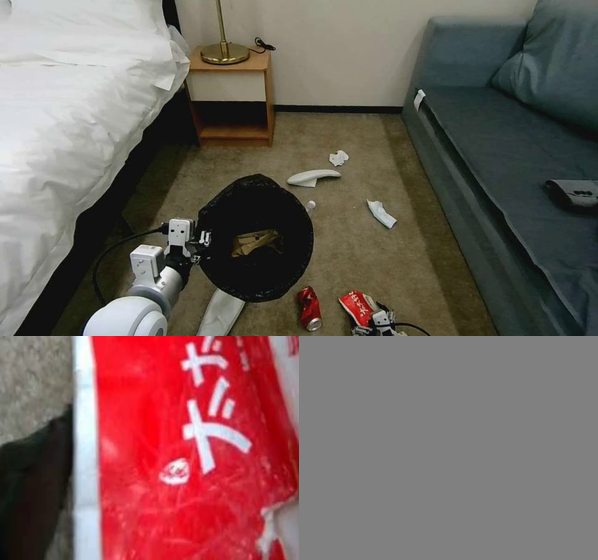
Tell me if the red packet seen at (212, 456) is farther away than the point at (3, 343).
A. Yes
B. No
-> B
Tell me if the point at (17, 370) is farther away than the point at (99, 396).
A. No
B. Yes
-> B
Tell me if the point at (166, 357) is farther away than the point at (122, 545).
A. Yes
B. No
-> A
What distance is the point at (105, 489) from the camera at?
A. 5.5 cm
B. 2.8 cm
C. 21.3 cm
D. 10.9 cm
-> D
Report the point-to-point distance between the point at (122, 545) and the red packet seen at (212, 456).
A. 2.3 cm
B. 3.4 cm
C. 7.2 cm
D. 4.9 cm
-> B
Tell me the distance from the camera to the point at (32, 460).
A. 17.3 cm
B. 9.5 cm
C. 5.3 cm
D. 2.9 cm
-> B
